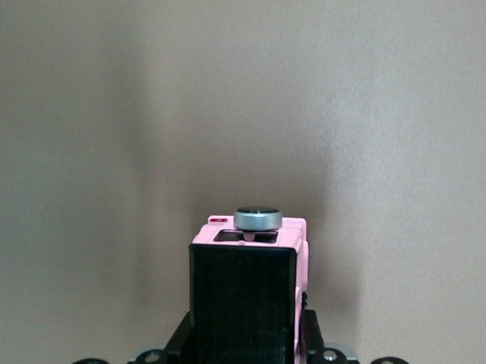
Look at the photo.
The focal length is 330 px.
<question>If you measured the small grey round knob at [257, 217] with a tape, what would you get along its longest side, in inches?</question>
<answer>0.8 inches</answer>
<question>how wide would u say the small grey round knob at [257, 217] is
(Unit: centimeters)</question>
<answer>1.0 centimeters</answer>
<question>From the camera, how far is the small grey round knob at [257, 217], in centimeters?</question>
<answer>13.1 centimeters</answer>
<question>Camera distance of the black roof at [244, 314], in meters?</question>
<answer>0.122 meters</answer>
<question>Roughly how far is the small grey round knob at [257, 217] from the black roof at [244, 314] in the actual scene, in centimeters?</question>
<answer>3.7 centimeters</answer>
